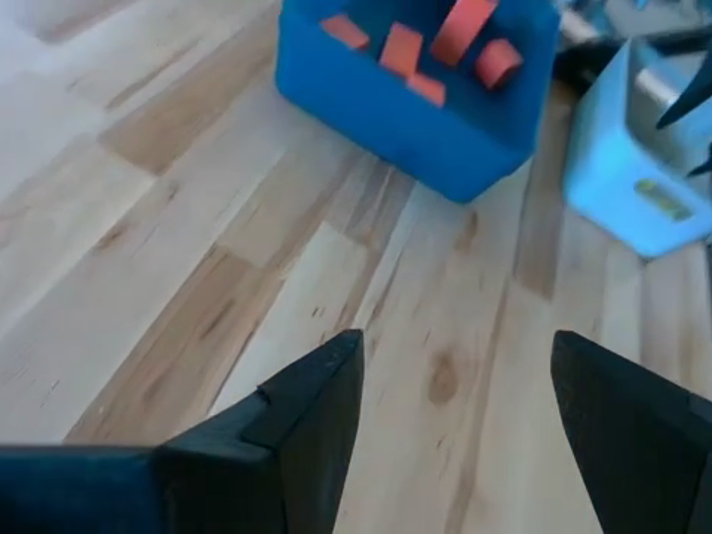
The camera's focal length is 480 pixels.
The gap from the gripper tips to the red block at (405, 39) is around 37 cm.
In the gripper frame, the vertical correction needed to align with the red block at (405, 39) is 10 cm up.
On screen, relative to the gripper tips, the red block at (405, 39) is higher.
